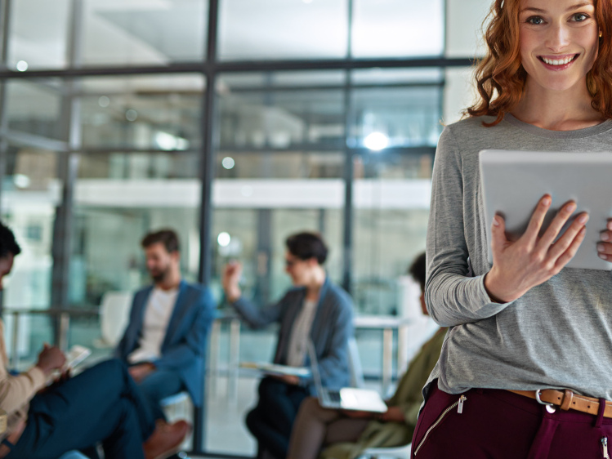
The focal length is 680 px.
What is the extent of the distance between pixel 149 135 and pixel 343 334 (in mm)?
2983

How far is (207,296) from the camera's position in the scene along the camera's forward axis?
4191 millimetres

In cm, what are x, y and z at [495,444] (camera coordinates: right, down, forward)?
(29, 33, 104)

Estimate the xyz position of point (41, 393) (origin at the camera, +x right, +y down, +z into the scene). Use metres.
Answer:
(-1.02, 0.63, 2.73)

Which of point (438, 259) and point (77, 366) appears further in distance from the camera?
point (77, 366)

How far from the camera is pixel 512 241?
3.20 ft

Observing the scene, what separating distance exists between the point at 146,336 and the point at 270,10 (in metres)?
2.64

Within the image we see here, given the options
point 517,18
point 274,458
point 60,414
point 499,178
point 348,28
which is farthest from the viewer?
point 348,28

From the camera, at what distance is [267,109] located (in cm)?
582

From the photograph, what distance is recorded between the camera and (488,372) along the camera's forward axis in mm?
1055

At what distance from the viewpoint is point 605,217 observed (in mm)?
938

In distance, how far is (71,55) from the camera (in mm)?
5559

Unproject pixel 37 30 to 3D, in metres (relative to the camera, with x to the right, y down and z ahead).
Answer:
(-2.06, -1.53, 5.30)

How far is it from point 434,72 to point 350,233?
60.0 inches

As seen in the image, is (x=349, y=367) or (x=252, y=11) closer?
(x=349, y=367)

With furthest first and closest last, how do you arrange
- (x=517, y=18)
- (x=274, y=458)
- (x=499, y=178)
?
(x=274, y=458) → (x=517, y=18) → (x=499, y=178)

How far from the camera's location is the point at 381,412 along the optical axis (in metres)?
2.90

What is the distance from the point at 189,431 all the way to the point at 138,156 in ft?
9.54

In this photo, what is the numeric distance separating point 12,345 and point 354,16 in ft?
11.8

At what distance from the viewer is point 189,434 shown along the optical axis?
4.06 meters

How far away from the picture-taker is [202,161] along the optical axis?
444 cm

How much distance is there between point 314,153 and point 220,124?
2.77ft

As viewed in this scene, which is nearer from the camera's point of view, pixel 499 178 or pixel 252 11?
pixel 499 178
